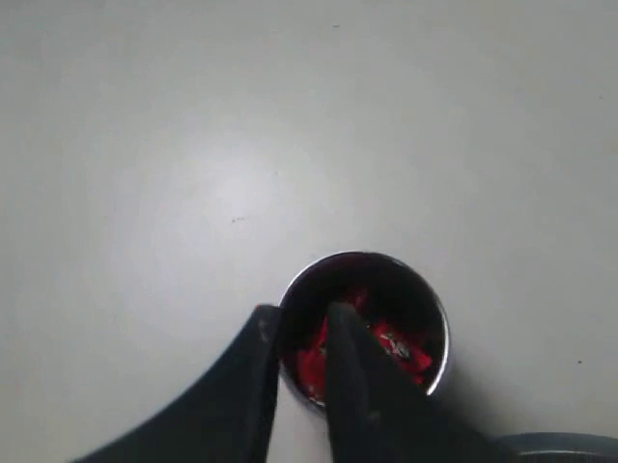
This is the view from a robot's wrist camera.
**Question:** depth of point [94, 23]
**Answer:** roughly 17.0 inches

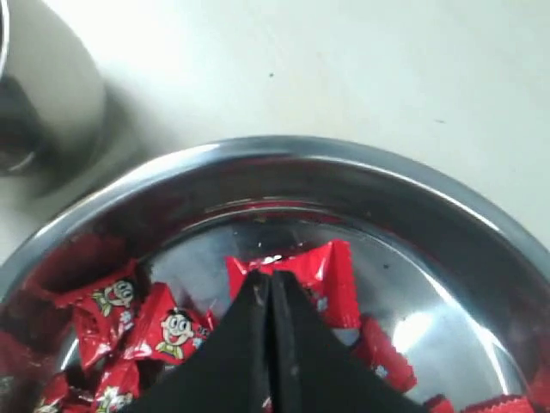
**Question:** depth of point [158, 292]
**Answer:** roughly 6.2 inches

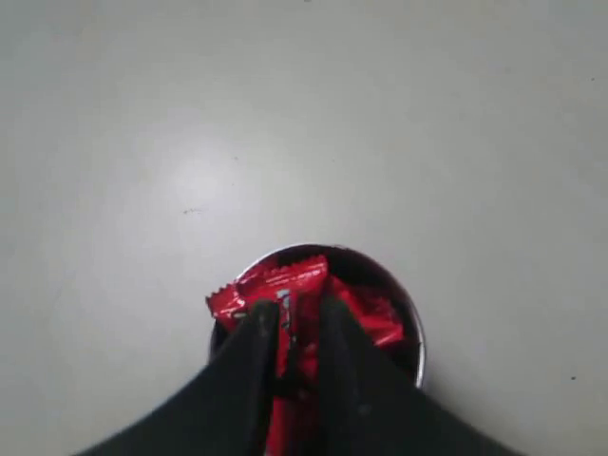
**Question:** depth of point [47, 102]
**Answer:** roughly 12.9 inches

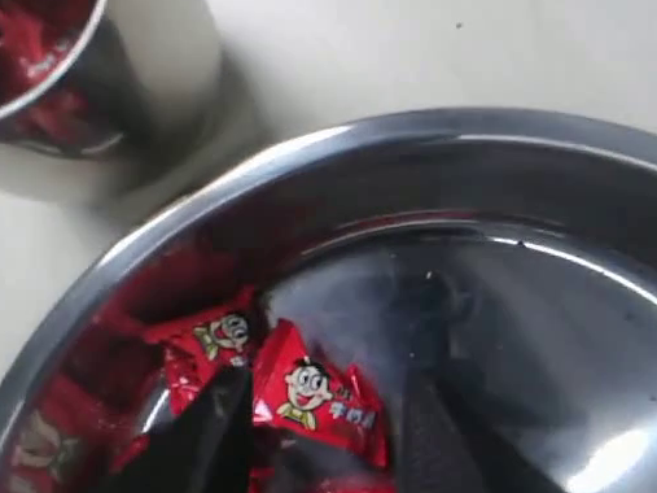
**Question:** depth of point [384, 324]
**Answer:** roughly 6.8 inches

